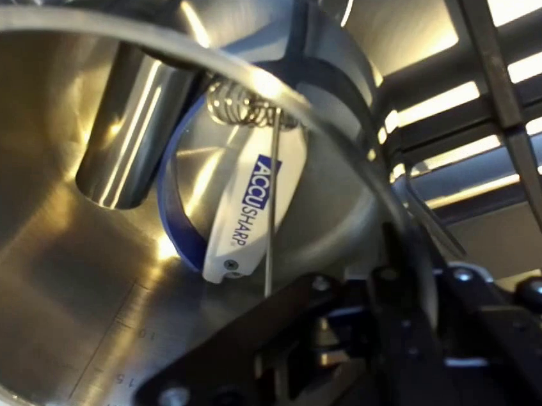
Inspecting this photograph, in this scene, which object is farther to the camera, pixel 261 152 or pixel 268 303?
pixel 261 152

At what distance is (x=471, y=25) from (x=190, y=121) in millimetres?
142

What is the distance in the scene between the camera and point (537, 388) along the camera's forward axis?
0.07m

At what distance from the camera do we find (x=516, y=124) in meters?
0.24

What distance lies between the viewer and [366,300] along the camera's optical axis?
0.12 m

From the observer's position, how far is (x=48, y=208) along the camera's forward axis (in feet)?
0.71

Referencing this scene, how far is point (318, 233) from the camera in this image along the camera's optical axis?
229 millimetres

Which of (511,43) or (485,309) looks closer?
(485,309)

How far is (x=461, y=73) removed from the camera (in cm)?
29.8

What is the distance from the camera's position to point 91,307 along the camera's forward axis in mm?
216

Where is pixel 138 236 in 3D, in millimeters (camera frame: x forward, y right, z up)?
(239, -65, -17)

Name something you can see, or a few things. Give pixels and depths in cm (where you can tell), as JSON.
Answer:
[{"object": "springy wire coil", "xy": [239, 105]}, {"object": "glossy cylinder", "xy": [123, 135], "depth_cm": 19.6}]

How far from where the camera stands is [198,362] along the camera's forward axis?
0.311ft

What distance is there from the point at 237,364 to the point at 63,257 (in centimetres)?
15.0

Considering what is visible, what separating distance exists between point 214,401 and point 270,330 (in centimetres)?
2.1

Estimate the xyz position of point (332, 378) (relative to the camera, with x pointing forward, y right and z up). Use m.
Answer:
(0.121, 0.016, -0.045)

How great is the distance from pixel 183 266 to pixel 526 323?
18.0 centimetres

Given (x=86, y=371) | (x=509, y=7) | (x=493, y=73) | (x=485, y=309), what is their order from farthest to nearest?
(x=509, y=7) → (x=493, y=73) → (x=86, y=371) → (x=485, y=309)
